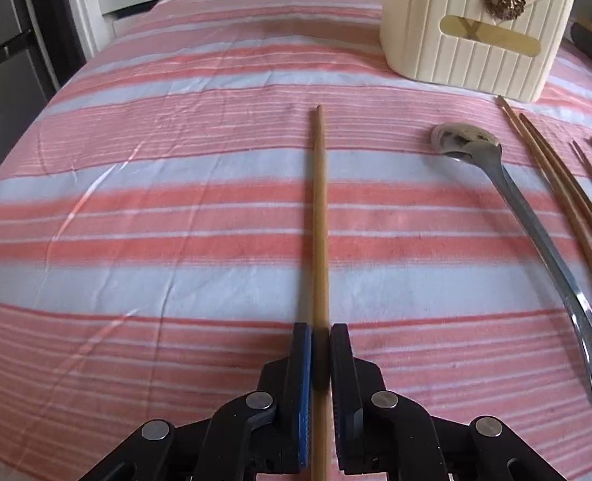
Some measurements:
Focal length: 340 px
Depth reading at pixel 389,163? Roughly 7.3 inches.
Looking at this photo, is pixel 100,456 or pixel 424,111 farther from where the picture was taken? Pixel 424,111.
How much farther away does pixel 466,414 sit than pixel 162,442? Roughly 1.6 inches.
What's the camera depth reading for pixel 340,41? Roughly 11.8 inches.
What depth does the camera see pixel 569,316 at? Roughly 4.7 inches.
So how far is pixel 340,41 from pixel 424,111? Roughly 5.8 inches.
